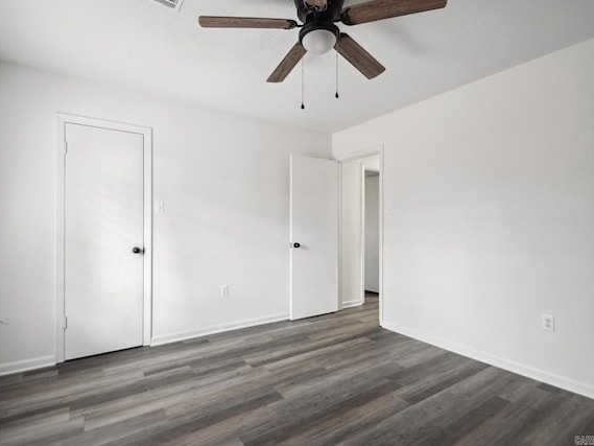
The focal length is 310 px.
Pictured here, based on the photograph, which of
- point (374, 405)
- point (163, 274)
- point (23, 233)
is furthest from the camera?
point (163, 274)

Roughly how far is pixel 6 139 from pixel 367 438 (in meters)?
3.35

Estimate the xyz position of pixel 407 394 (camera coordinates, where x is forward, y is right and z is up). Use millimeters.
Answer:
(2155, 772, -1196)

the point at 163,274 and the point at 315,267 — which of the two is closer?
the point at 163,274

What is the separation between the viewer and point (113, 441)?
165 cm

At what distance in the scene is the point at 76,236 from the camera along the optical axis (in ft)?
8.72

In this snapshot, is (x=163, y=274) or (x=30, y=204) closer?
(x=30, y=204)

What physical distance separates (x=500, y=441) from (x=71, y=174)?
142 inches

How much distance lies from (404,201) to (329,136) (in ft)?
5.10

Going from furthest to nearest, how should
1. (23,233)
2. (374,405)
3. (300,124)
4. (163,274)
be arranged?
(300,124), (163,274), (23,233), (374,405)

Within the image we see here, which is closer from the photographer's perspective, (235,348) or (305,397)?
(305,397)

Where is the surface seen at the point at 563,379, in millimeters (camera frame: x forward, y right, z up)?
(2249, 1928, -1135)

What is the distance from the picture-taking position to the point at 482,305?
271 cm

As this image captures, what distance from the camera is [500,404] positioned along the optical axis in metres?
2.04

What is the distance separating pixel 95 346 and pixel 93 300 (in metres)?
0.42

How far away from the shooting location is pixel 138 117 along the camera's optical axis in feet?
9.70

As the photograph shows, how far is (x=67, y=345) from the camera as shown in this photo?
8.61 feet

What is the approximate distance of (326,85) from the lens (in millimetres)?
2804

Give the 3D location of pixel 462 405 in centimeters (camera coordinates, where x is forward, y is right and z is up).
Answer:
(203, 109, -120)

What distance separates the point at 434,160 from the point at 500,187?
2.20 feet

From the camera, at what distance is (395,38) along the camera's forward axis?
212cm

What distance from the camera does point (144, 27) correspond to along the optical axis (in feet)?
6.55

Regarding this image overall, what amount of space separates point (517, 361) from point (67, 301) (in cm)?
378
